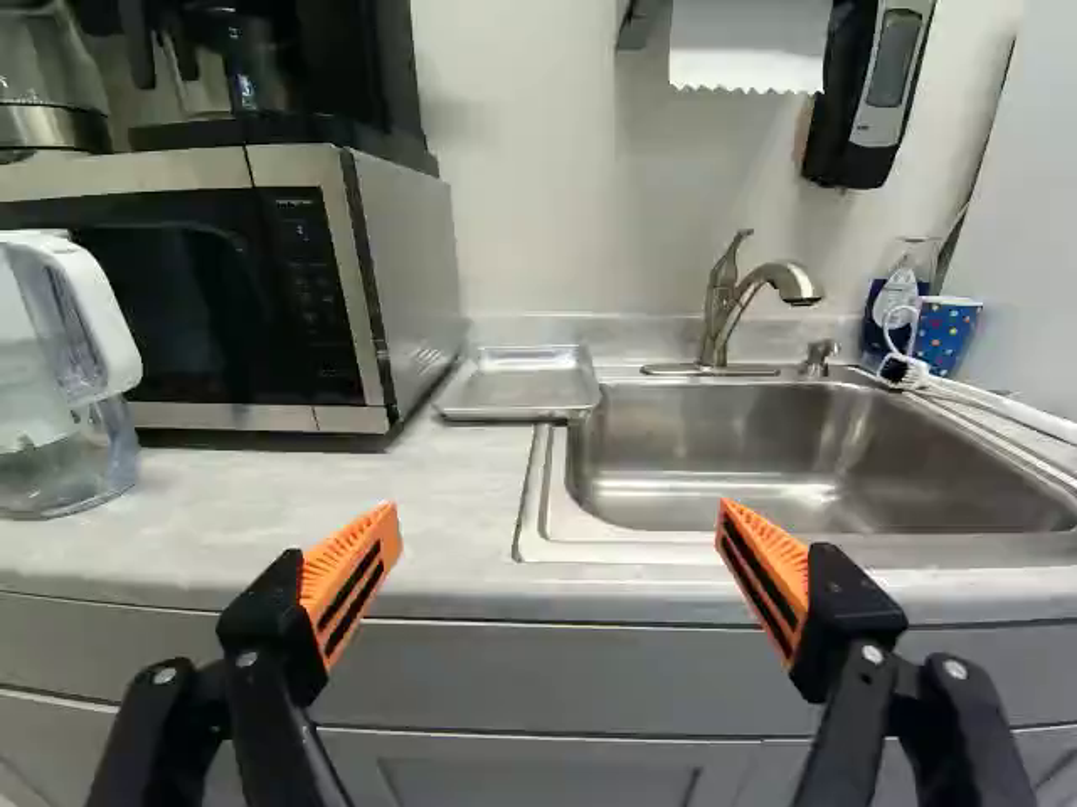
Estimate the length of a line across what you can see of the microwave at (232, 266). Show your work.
Actual span ≈ 30.0 cm
Edge pixels: (232, 147), (232, 429)
Span in the image = 429 - 147 = 282 px
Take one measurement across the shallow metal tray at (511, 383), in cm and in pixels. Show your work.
Actual span ≈ 23.9 cm
Edge pixels: (447, 385), (596, 382)
Span in the image = √((596 - 447)² + (385 - 382)²) = 149 px
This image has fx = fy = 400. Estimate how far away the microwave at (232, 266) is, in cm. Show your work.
Depth = focal length · actual span / span in the image = 400 · 30.0 / 282 = 42.6 cm
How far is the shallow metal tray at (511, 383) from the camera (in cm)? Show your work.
Depth = focal length · actual span / span in the image = 400 · 23.9 / 149 = 64.2 cm
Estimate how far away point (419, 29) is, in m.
0.64
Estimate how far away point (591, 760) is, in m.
0.37
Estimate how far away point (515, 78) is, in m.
0.67
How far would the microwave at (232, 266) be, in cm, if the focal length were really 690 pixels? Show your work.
Depth = focal length · actual span / span in the image = 690 · 30.0 / 282 = 73.4 cm
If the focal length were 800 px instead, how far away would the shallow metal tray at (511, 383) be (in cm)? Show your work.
Depth = focal length · actual span / span in the image = 800 · 23.9 / 149 = 128.3 cm
